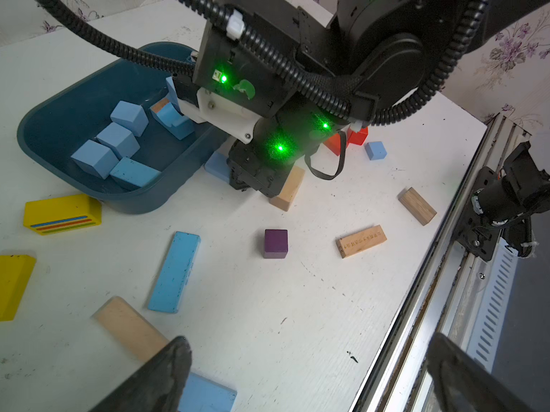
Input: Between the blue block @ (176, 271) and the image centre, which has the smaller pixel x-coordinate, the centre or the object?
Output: the object
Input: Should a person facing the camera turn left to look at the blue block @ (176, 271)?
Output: no
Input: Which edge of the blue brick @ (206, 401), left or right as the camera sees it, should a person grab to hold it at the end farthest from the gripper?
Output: left
